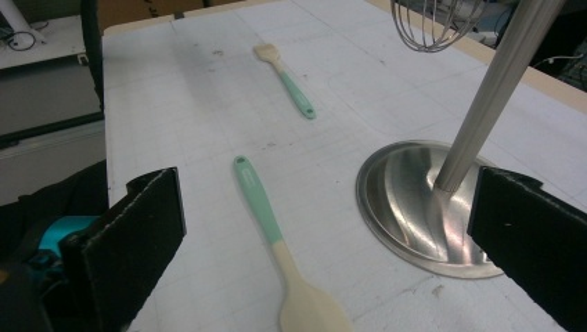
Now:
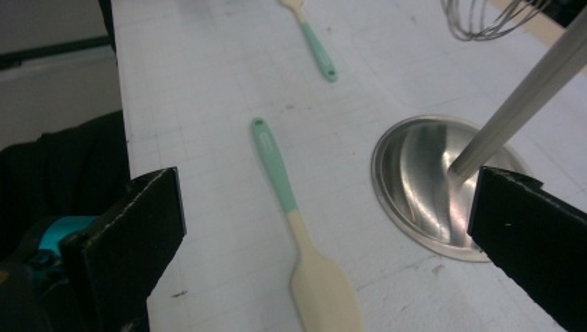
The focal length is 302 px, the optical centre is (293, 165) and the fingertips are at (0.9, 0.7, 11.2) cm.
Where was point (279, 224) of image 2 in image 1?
[264, 257]
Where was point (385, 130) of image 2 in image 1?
[367, 158]
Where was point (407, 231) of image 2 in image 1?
[400, 253]
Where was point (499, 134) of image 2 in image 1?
[471, 141]
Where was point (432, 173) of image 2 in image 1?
[419, 192]
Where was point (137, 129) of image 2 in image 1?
[120, 176]
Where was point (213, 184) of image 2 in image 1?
[195, 222]
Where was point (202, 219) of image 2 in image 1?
[183, 258]
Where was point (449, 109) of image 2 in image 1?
[427, 134]
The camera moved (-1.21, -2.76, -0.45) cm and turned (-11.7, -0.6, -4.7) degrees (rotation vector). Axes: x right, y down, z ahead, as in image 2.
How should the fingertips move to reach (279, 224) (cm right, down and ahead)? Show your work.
Match in image 1: (264, 257)
Lens distortion: small
Corrected for the turn = (264, 257) rotated by (11.7, 0.6, 4.7) degrees = (264, 190)
Shift in y = 190 − 224 = -34 px
Pixels from centre = 190 − 165 = 25 px
Depth = (focal length × move down − pixels from centre × move ahead) / shift = (302 × (-2.76) − 25 × (-0.45)) / (-34) = (-833.52 − (-11.25)) / (-34) = -822.27 / (-34) = 24.2 cm
Right of the camera = (x − centre x) × depth / focal length = (279 − 293) × 24.2 / 302 = -1.1 cm
Down from the camera = (y − centre y) × depth / focal length = (224 − 165) × 24.2 / 302 = 4.7 cm
From the fingertips = (right, down, depth) − fingertips = (-1.1, 4.7, 24.2) − (0.9, 0.7, 11.2) = (-2.0, 4.0, 13.0) cm
Between the fingers? no
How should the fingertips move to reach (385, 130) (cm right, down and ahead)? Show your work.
Match in image 1: (367, 158)
Lens distortion: small
Corrected for the turn = (367, 158) rotated by (11.7, 0.6, 4.7) degrees = (375, 102)
Shift in y = 102 − 130 = -28 px
Pixels from centre = 102 − 165 = -63 px
Depth = (focal length × move down − pixels from centre × move ahead) / shift = (302 × (-2.76) − (-63) × (-0.45)) / (-28) = (-833.52 − 28.35) / (-28) = -861.87 / (-28) = 30.8 cm
Right of the camera = (x − centre x) × depth / focal length = (385 − 293) × 30.8 / 302 = 9.4 cm
Down from the camera = (y − centre y) × depth / focal length = (130 − 165) × 30.8 / 302 = -3.6 cm
From the fingertips = (right, down, depth) − fingertips = (9.4, -3.6, 30.8) − (0.9, 0.7, 11.2) = (8.5, -4.3, 19.6) cm
Between the fingers? no
